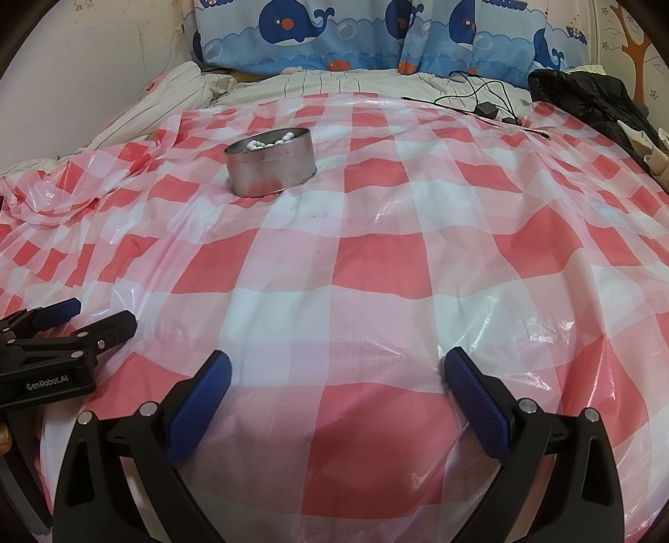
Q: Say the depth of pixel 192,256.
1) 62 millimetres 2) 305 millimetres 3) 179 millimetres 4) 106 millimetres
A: 3) 179 millimetres
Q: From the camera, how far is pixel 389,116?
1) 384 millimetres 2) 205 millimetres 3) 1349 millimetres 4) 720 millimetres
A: 1) 384 millimetres
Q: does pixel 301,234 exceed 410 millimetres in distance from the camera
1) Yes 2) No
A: 2) No
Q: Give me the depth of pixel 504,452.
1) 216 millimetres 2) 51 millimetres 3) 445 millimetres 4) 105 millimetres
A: 2) 51 millimetres
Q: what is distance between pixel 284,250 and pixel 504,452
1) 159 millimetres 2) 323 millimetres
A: 1) 159 millimetres
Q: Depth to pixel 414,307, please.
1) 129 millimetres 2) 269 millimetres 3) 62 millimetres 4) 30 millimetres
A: 1) 129 millimetres
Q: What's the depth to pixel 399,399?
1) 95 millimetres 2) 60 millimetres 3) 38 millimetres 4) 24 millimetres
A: 1) 95 millimetres
